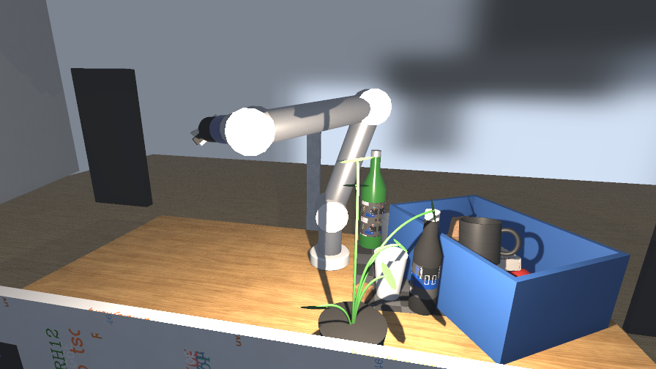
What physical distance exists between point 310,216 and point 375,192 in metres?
1.91

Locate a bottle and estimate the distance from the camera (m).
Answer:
(426, 268), 0.670 m

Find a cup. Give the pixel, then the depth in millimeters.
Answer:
(395, 269), 715 millimeters

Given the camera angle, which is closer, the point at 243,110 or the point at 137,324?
the point at 137,324

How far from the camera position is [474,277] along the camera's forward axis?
61.4 cm

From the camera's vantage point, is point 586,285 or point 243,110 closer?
point 243,110

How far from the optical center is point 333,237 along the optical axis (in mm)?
863

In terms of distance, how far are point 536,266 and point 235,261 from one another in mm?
788

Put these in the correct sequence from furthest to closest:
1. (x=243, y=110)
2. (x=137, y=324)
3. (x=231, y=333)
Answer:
(x=243, y=110), (x=137, y=324), (x=231, y=333)

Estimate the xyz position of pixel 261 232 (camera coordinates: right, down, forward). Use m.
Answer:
(-0.226, 0.163, 1.096)

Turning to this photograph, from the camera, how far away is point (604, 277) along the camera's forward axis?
616 mm

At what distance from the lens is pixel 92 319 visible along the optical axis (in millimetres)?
459

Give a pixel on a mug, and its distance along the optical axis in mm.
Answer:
[485,237], 672 mm

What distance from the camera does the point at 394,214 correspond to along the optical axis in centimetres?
86.5

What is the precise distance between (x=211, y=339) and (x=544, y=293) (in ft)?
1.80

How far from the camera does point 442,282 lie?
0.70 metres

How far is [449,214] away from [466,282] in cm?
34.9

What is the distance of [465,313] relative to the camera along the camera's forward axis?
643 millimetres

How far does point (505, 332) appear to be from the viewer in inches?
21.83

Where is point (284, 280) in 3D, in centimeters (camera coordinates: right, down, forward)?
(-11.1, 24.5, 81.9)
